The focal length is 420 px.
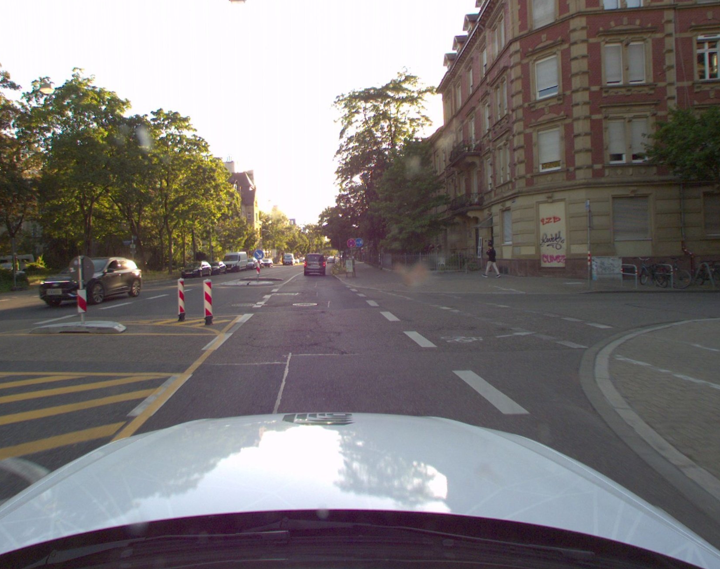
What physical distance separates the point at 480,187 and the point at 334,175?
21527 mm

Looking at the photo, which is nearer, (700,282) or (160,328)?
(160,328)

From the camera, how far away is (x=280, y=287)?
69.4ft

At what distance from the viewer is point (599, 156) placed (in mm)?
20522

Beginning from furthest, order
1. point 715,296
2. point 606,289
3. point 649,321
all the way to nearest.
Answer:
point 606,289, point 715,296, point 649,321

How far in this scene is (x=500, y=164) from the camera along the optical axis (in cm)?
2545

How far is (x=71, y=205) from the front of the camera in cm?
2810

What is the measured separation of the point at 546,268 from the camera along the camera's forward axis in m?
22.2

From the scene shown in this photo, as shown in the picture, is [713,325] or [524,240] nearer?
[713,325]

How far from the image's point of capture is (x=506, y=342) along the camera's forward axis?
753 centimetres

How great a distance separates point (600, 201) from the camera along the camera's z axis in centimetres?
2066

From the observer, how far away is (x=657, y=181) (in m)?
20.6

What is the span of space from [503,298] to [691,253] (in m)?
11.8

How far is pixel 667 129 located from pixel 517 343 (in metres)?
14.5

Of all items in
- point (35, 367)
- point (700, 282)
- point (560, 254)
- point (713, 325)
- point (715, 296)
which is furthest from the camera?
point (560, 254)

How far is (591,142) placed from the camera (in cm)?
2048

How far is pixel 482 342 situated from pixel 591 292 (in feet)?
34.9

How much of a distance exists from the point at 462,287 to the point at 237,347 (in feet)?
43.5

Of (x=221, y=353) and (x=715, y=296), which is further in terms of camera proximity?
(x=715, y=296)

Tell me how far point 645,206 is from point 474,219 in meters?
11.5

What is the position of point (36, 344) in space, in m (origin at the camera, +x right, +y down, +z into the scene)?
(-5.94, 1.09, 7.23)

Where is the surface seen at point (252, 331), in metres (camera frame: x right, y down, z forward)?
(-2.23, 0.95, 8.52)

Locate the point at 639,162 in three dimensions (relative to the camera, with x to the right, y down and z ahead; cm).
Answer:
(1248, -552, 2047)
